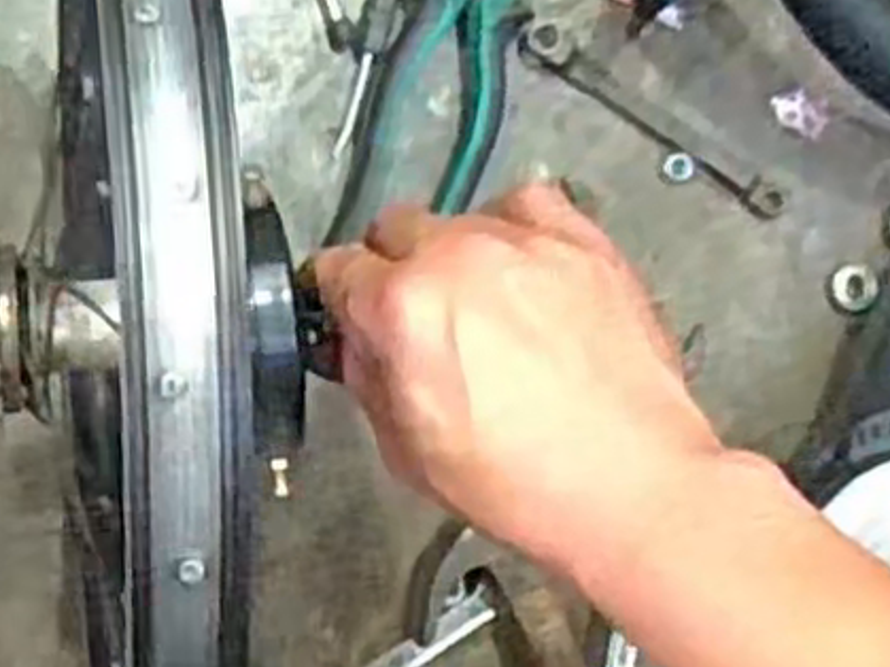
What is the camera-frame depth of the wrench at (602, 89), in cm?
64.9
